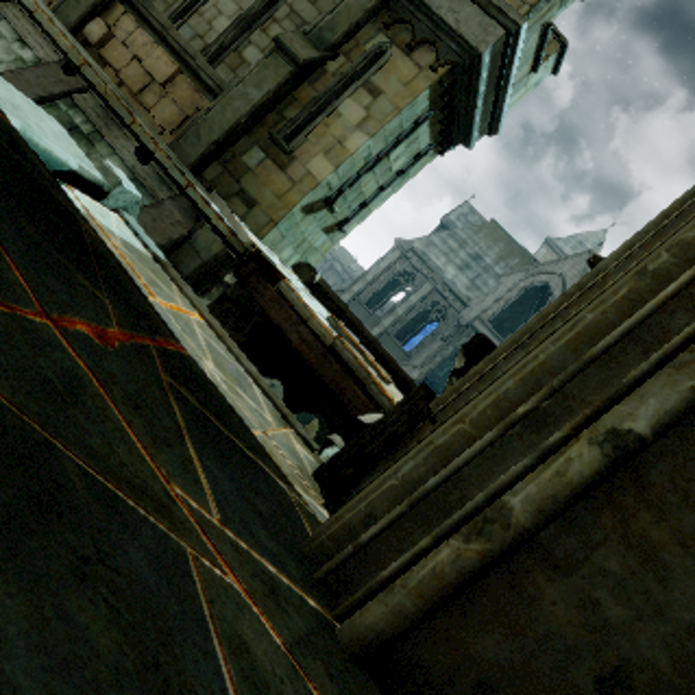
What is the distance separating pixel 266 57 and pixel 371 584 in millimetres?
10338

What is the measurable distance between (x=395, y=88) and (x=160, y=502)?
1055 cm

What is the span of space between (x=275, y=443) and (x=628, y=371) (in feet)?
8.94

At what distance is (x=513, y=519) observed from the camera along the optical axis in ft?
4.96

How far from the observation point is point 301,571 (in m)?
1.65

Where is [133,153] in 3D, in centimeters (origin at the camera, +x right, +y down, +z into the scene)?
(-299, -272, 921)

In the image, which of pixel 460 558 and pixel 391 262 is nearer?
pixel 460 558

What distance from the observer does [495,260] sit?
53.1 m

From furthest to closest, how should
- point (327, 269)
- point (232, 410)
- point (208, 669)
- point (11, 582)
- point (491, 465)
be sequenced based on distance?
point (327, 269) → point (232, 410) → point (491, 465) → point (208, 669) → point (11, 582)

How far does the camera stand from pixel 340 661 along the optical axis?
1469mm

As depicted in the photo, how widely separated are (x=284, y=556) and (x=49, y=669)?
36.6 inches

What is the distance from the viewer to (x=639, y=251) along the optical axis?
4.10m

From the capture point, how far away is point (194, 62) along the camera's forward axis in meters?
11.1

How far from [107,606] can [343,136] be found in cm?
1062

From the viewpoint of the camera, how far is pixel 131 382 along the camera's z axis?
1.54 metres

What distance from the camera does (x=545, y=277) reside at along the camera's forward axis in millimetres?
50188

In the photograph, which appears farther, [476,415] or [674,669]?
[476,415]

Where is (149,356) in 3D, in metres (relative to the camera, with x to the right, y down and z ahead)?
(-0.53, 0.02, 1.79)

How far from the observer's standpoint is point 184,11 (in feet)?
37.6

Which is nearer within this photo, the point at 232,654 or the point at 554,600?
the point at 232,654

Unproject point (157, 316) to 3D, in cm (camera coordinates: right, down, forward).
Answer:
(-62, -10, 220)

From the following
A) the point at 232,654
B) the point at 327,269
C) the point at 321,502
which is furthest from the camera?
the point at 327,269

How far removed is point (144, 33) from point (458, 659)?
11943mm
